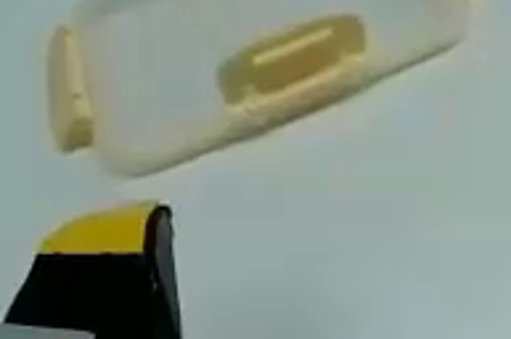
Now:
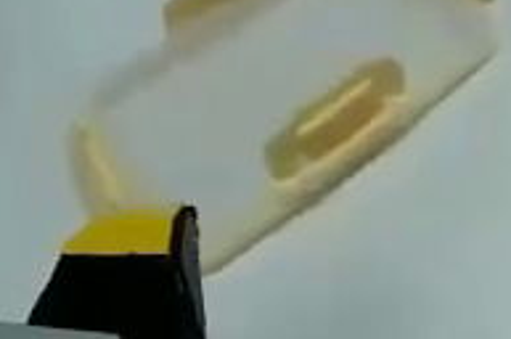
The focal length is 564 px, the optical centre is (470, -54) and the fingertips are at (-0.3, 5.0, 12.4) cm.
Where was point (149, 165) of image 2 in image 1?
[118, 73]
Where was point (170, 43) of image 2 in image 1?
out of view
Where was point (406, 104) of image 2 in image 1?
[364, 65]
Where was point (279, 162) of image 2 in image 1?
[230, 87]
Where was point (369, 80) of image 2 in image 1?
[329, 31]
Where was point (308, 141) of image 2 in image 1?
[261, 73]
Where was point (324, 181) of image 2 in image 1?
[273, 116]
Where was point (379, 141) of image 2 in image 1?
[335, 93]
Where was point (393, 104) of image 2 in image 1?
[349, 61]
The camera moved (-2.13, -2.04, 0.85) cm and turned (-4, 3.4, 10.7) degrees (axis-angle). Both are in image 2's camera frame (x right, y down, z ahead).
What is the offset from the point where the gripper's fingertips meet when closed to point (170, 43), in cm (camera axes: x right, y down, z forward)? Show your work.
Match in image 1: out of view, so can't triangulate
Depth by eye ≈ 24.6 cm
Right of the camera ≈ -14.7 cm
Down from the camera ≈ 4.8 cm
From the fingertips = (right, down, depth) - fingertips = (-14.7, 4.8, 24.6) - (-0.3, 5.0, 12.4) = (-14.4, -0.2, 12.2) cm
Is that point where the fingertips would close? no
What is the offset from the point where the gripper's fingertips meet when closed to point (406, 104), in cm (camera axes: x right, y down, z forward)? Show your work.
Match in image 1: (364, 65)
Lens distortion: small
Without the rotation = (364, 65) rotated by (4, -3.4, -10.7) degrees = (351, 46)
Shift in y = 46 - 104 = -58 px
Pixels from centre = 46 - (-54) = 100 px
Depth = (focal length * move down - pixels from centre * move ahead) / shift = (564 * (-2.04) - 100 * 0.85) / (-58) = (-1150.56 - 85) / (-58) = -1235.56 / (-58) = 21.3 cm
Right of the camera ≈ -2.5 cm
Down from the camera ≈ 6.2 cm
From the fingertips = (right, down, depth) - fingertips = (-2.5, 6.2, 21.3) - (-0.3, 5.0, 12.4) = (-2.2, 1.2, 8.9) cm
Is that point where the fingertips would close? no
